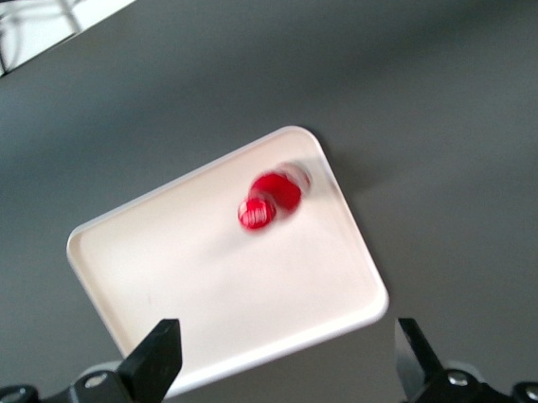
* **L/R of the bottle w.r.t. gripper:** Left
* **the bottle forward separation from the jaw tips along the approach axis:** 19.7cm
